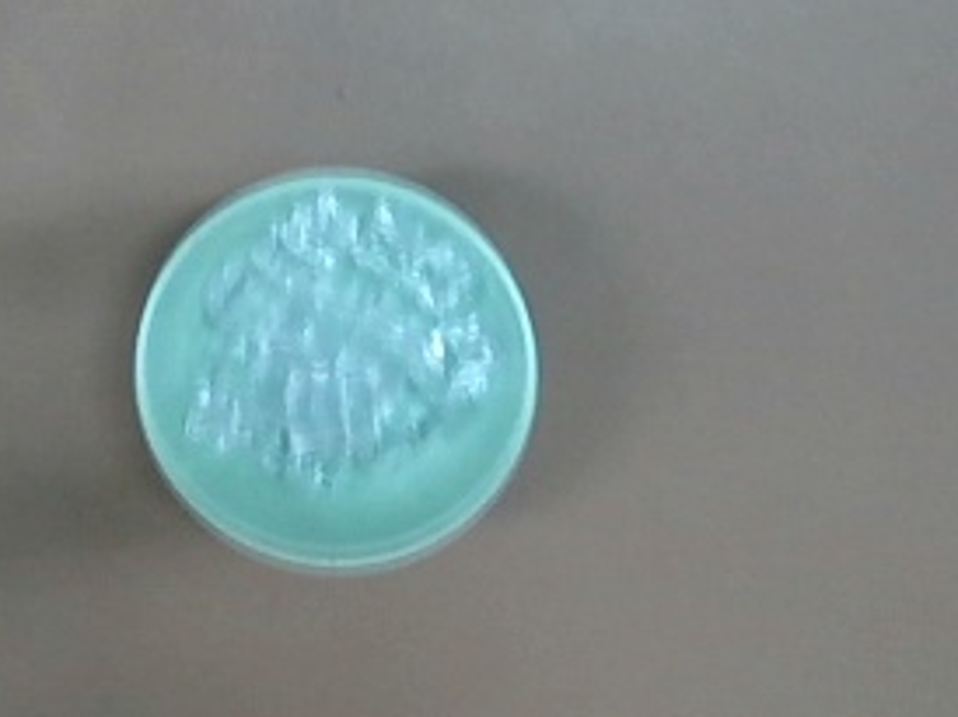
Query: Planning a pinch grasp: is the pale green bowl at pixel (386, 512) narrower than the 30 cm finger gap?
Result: Yep
